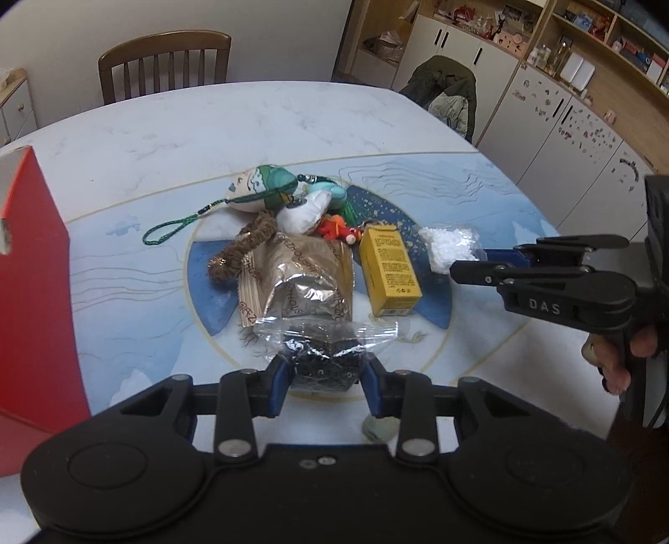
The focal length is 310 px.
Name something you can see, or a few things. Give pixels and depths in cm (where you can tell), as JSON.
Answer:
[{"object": "green jacket", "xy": [450, 98], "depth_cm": 113.4}, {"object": "crinkled silver foil packet", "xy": [307, 280], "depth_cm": 20.6}, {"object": "green cord", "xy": [261, 191]}]

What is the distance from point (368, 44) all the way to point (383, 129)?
2.67 metres

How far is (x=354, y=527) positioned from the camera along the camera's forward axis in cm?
4.0

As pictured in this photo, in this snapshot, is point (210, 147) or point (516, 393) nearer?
point (516, 393)

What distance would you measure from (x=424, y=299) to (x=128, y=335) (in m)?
0.24

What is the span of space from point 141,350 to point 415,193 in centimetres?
33.5

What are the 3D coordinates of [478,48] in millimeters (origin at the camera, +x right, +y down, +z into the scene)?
(1013, -1602, 1470)

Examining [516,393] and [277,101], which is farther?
[277,101]

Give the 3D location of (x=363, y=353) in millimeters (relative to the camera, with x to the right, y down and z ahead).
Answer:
(15, 30, 134)

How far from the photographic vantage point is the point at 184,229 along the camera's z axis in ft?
0.83

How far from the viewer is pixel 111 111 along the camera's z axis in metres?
0.35

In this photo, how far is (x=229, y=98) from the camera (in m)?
0.42

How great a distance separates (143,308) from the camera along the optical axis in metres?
0.20

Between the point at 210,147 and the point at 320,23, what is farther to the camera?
the point at 320,23

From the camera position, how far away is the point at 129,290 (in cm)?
20.8

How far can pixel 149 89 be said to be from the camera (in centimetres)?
76.8

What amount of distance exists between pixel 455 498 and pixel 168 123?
47.5 cm

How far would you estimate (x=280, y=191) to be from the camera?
0.776 ft
